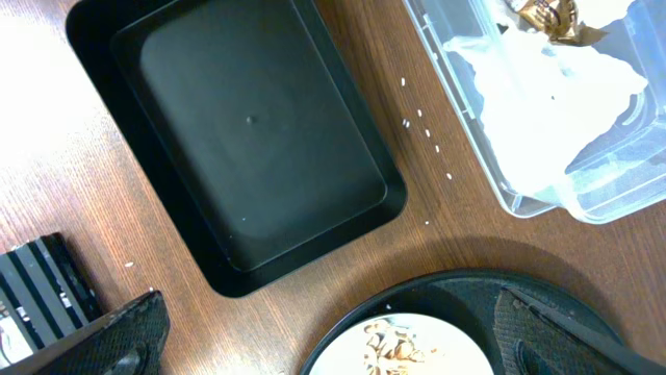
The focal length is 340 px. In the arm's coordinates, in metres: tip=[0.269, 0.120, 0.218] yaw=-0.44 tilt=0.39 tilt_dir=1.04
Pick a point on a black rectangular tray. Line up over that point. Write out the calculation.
Black rectangular tray: at (219, 73)
Going straight down, the gripper lands at: (323, 207)
Gap right in the image ≈ -0.097 m
Gap up in the image ≈ 0.122 m
Image right, in the arm's axes = (cos(yaw), sin(yaw)) = (cos(-0.44), sin(-0.44)) = (0.905, -0.426)
Image up, in the arm's axes = (-sin(yaw), cos(yaw)) = (0.426, 0.905)
Move = gap right × image right + gap up × image up = -0.097 × (0.905, -0.426) + 0.122 × (0.426, 0.905) = (-0.036, 0.152) m
Target = tip + move = (0.269, 0.120) + (-0.036, 0.152) = (0.233, 0.272) m
Distance to move = √((-0.036)² + 0.152²) = 0.156 m
Lined up before moving (within 0.02 m)? 0.156 ≥ 0.02, so no
